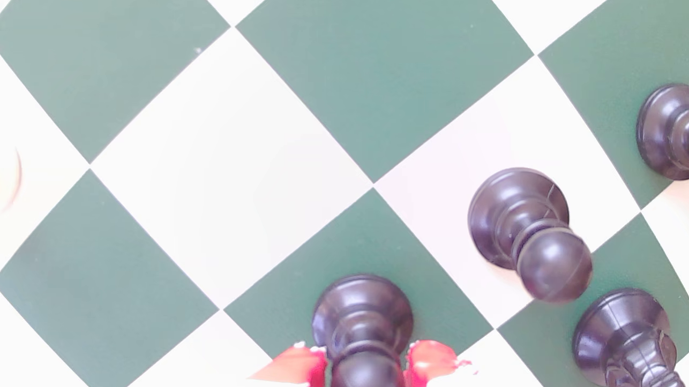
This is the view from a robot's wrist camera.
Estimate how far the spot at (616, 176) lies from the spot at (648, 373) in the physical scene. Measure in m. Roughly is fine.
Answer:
0.04
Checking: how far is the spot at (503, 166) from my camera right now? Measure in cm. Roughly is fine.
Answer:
11
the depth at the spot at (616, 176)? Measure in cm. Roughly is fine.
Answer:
11
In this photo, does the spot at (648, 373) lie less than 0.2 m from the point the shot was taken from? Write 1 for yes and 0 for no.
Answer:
1
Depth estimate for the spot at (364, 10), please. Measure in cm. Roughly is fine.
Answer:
11
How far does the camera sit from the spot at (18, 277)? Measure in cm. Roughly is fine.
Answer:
12
